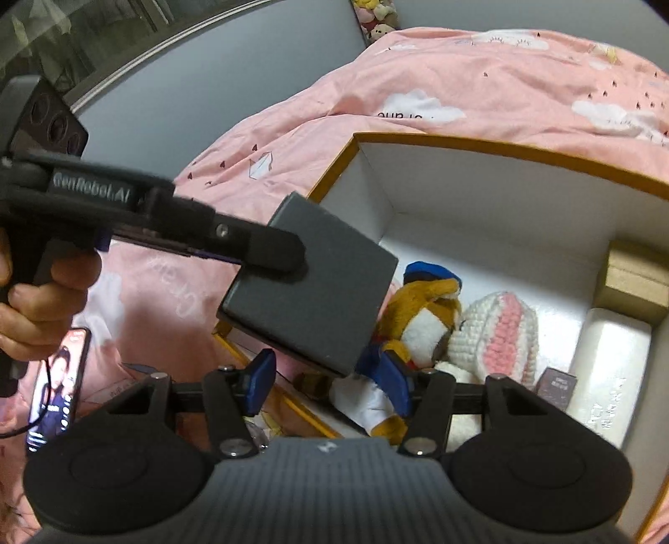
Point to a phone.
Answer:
(57, 389)

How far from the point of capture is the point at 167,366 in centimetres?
26.1

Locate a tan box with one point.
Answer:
[636, 272]

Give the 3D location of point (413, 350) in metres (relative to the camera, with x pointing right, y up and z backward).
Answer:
(0.053, -0.043, -0.187)

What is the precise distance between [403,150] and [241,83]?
1436 mm

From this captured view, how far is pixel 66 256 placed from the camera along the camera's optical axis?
0.106m

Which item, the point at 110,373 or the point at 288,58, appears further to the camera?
the point at 288,58

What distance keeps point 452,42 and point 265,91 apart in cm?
104.4

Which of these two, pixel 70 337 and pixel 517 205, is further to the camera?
pixel 70 337

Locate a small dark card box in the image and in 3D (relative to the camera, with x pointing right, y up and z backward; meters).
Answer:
(558, 385), at (0.135, -0.061, -0.141)

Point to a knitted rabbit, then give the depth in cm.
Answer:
(498, 335), 14.6 cm

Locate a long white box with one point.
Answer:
(611, 368)

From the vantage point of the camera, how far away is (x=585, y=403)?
0.473 ft

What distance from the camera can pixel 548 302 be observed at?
0.214 meters

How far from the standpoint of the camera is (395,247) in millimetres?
325

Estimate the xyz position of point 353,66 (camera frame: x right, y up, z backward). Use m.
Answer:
(0.072, 0.642, -0.777)

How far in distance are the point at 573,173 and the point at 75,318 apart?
1.573 ft

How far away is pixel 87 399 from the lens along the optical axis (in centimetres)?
22.1

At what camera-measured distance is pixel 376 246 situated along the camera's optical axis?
162 millimetres

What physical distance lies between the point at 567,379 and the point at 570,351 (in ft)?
0.216

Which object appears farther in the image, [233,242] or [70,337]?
[70,337]

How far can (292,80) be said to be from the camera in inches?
58.33
